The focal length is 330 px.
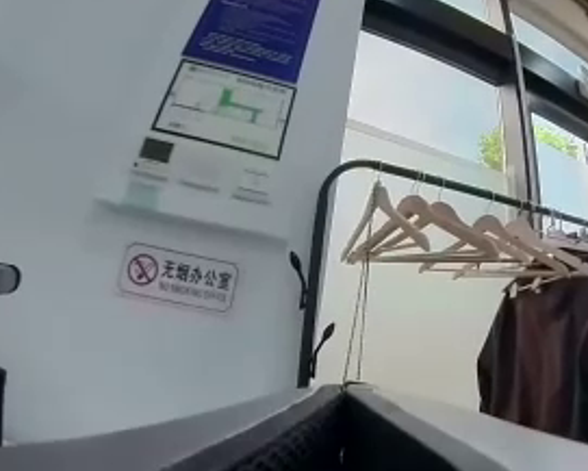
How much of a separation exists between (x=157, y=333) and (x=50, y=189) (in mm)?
406

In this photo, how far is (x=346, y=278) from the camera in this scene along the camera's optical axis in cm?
94.9

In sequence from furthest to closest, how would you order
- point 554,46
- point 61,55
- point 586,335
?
1. point 554,46
2. point 61,55
3. point 586,335

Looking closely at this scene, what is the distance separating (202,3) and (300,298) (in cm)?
83.6

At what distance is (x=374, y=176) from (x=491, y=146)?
1040 millimetres

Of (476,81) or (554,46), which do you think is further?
(554,46)

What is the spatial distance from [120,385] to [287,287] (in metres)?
0.411

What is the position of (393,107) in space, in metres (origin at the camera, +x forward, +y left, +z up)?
(1.325, -0.427, 0.565)

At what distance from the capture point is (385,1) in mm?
1274

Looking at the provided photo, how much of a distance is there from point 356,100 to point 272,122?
2.256 ft

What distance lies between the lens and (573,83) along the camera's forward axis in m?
1.472

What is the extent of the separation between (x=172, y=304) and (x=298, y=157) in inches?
16.88

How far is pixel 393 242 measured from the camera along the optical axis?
0.802 meters

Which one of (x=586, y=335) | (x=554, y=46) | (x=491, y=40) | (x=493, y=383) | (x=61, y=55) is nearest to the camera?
(x=586, y=335)

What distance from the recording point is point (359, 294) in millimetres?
947

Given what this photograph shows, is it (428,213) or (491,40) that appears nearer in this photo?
(428,213)

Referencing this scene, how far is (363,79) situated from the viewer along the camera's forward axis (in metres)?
1.329

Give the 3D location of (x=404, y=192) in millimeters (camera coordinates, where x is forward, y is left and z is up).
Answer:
(778, -274, 108)

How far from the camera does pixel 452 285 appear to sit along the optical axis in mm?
998

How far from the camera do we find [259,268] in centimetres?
72.4

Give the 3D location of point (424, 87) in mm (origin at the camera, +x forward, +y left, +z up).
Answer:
(1390, -607, 710)

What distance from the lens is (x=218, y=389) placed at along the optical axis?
0.662m

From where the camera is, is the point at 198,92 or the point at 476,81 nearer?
the point at 198,92
